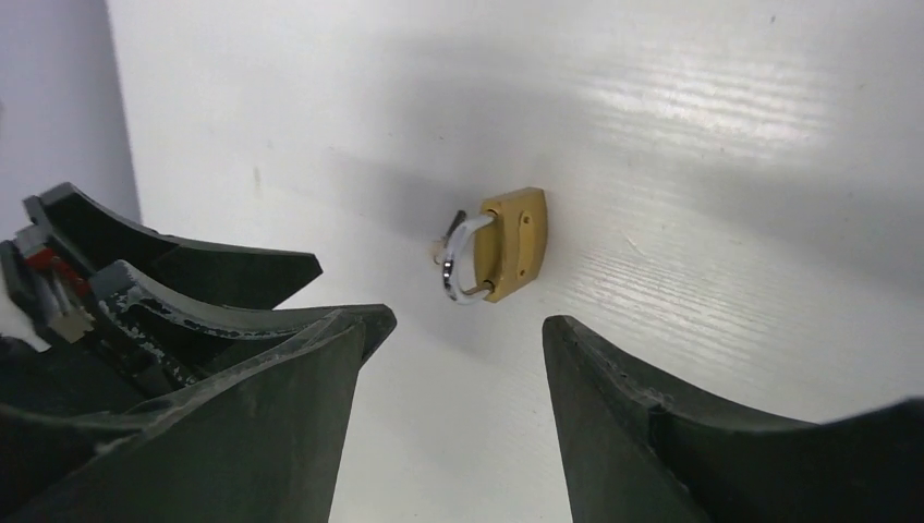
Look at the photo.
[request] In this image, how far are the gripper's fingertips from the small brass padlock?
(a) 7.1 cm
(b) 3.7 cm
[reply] a
